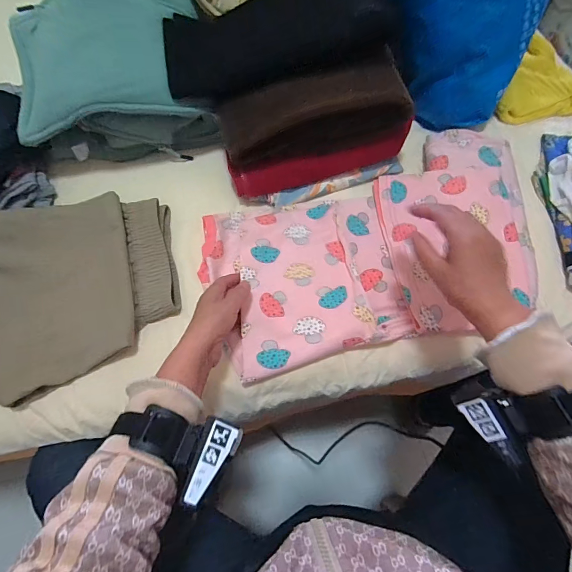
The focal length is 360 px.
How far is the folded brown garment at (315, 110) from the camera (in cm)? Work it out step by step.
Edge pixels: (223, 142), (406, 87)
True span ≈ 26.6 cm
Span in the image = √((406 - 223)² + (142 - 87)²) = 191 px
Distance = focal length · true span / span in the image = 360 · 26.6 / 191 = 50.1 cm
